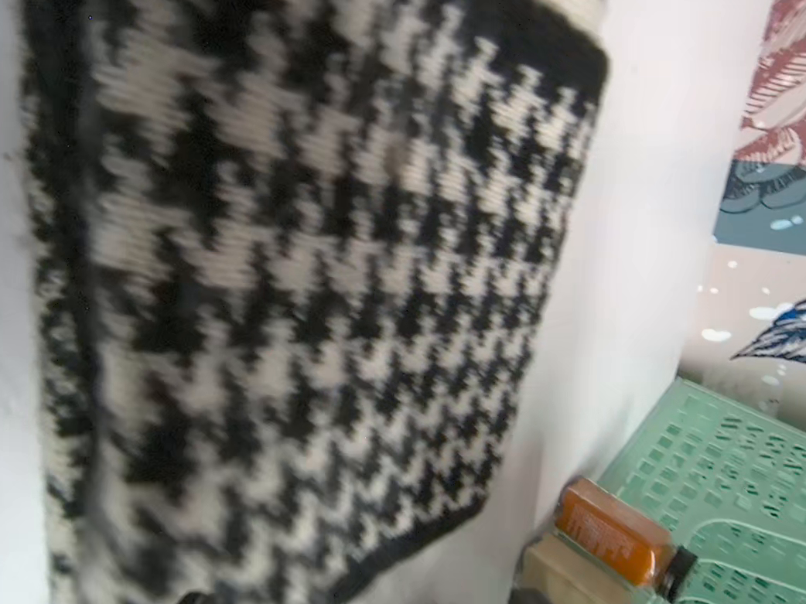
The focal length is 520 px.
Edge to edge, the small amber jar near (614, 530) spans 0.05 metres.
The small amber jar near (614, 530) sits 0.44 metres from the camera.
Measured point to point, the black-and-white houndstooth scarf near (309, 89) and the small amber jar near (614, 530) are 0.45 metres apart.
